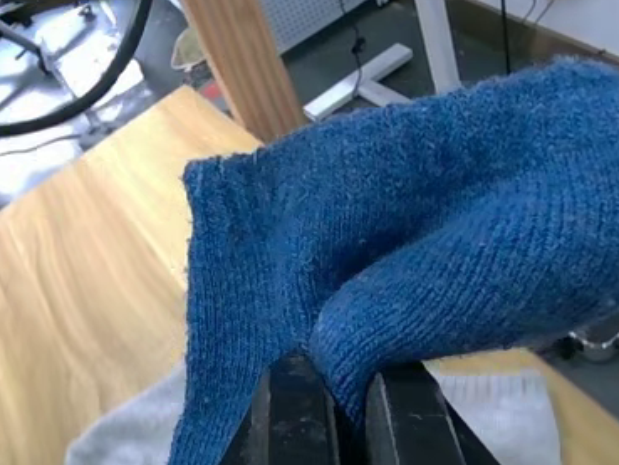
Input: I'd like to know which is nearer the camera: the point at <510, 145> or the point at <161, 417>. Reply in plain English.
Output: Checking the point at <510, 145> against the point at <161, 417>, the one with less depth is the point at <510, 145>.
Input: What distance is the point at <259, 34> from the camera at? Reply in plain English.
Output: Seen from the camera, the point at <259, 34> lies at a depth of 0.468 m.
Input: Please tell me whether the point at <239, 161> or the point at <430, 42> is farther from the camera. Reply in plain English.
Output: As for the point at <239, 161> and the point at <430, 42>, the farther away is the point at <430, 42>.
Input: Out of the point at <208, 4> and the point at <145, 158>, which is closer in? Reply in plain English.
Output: Out of the point at <208, 4> and the point at <145, 158>, closest to the camera is the point at <208, 4>.
